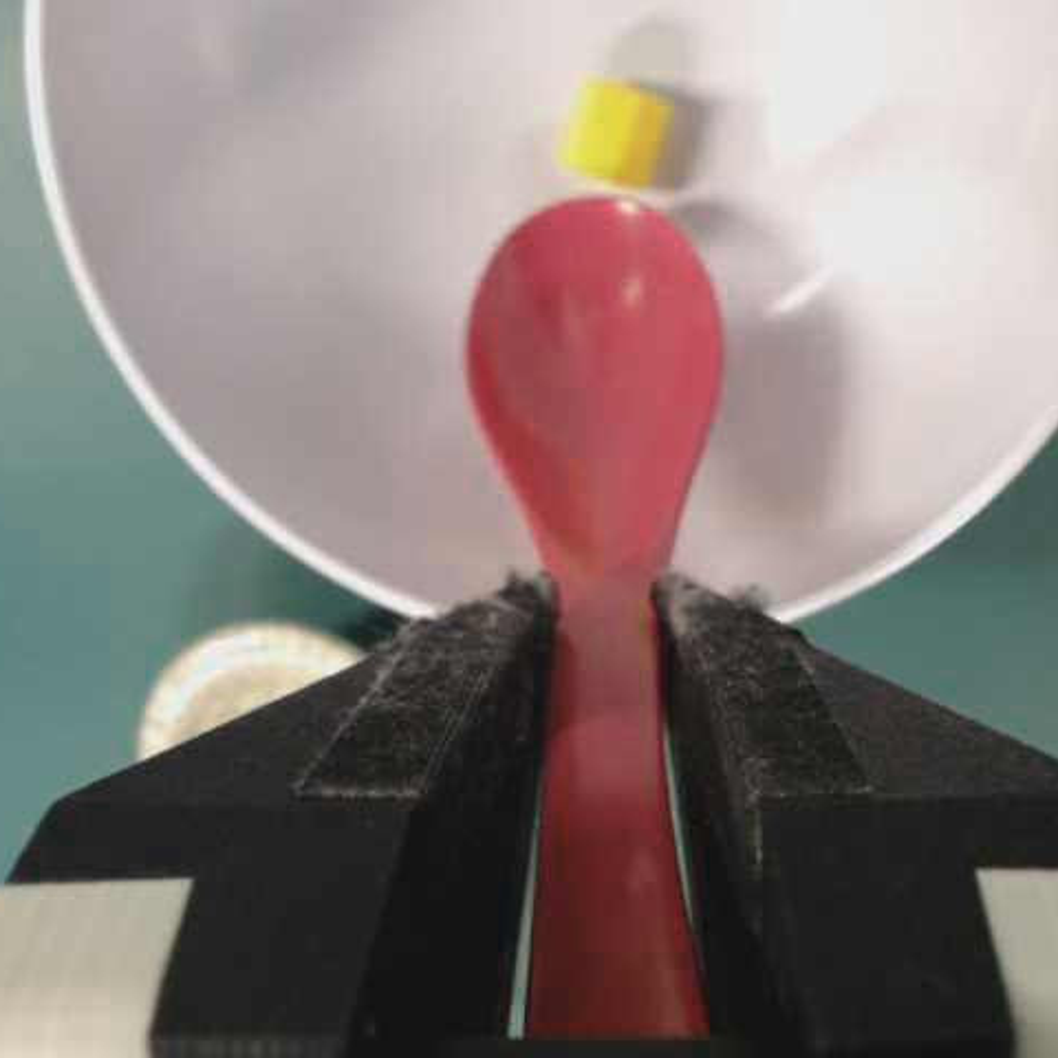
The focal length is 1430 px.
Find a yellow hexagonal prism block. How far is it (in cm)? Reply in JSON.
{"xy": [613, 131], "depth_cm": 20.5}
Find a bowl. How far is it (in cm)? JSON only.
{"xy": [992, 439], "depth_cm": 17.7}
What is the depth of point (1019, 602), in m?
0.245
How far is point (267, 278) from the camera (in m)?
0.216
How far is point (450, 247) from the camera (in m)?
0.230
